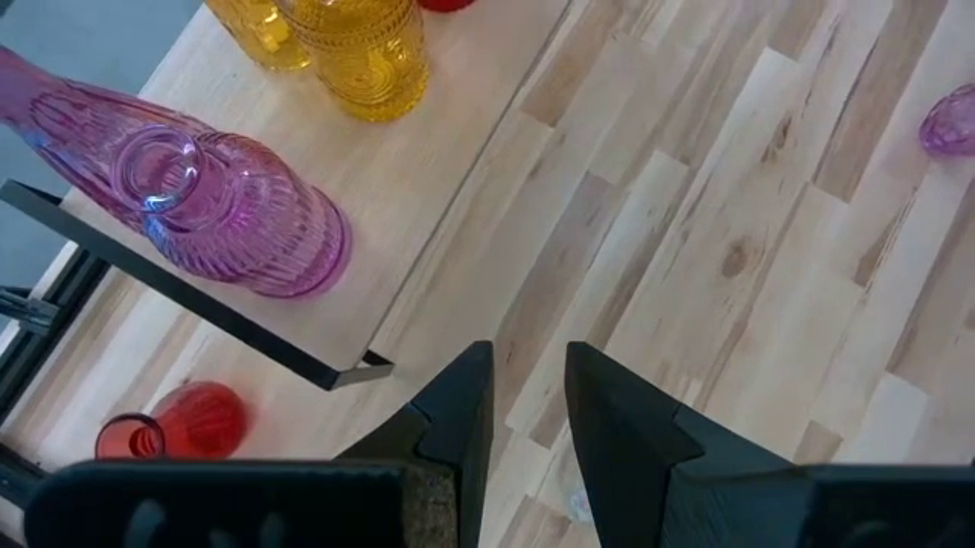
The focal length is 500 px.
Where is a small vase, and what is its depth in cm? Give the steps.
Pixel: (246, 227)
Endpoints: (211, 279), (252, 140)
Size in pixels = √((252 − 211)² + (279 − 140)²) = 145 px
Physical size ≈ 5.7 cm
Distance = focal length × physical size ÷ size in pixels = 500 × 5.7 ÷ 145 = 19.7 cm
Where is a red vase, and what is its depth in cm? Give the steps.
Pixel: (194, 428)
Endpoints: (110, 420), (246, 420)
Size in pixels = 246 − 110 = 136 px
Physical size ≈ 10.0 cm
Distance = focal length × physical size ÷ size in pixels = 500 × 10.0 ÷ 136 = 36.8 cm
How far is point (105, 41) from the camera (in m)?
1.34
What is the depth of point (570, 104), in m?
0.45
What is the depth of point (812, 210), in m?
0.44
